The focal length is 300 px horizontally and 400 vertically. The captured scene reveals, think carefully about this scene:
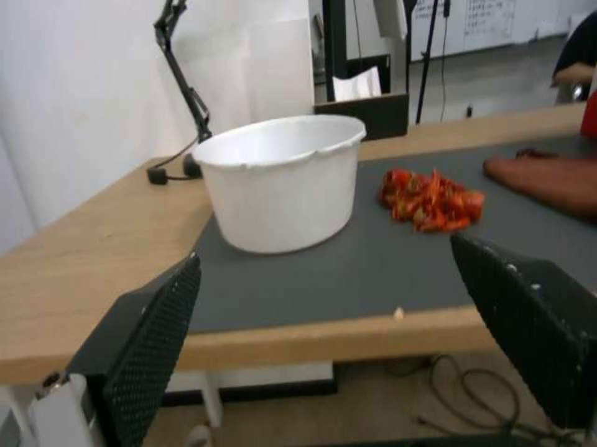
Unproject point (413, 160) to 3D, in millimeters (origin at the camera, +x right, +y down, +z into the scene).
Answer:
(229, -96, 599)

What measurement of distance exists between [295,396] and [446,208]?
39.04 inches

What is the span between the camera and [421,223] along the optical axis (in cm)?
37.8

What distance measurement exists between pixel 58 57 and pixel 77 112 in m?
0.123

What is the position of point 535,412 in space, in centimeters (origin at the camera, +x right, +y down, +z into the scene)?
(81.8, 48.4, 104.0)

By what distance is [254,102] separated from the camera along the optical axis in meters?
0.922

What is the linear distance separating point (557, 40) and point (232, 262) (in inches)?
118.35

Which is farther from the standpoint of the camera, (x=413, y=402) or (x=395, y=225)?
(x=413, y=402)

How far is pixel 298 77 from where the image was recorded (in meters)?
0.887

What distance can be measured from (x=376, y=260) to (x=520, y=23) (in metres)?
2.727

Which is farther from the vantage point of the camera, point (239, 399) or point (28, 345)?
point (239, 399)

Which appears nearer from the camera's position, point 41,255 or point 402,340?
point 402,340

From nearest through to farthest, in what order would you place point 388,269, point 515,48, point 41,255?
point 388,269, point 41,255, point 515,48

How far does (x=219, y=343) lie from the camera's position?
11.05 inches

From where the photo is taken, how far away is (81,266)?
1.419ft

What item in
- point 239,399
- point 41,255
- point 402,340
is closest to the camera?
point 402,340

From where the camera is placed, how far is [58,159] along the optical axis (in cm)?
101.4

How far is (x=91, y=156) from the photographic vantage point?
100.5 cm

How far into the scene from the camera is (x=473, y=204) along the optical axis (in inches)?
14.73

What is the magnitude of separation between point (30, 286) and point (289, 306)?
37.3cm

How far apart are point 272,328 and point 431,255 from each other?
0.611 ft

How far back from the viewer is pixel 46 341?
318 millimetres

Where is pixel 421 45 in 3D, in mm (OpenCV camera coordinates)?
(982, -1073, 2396)
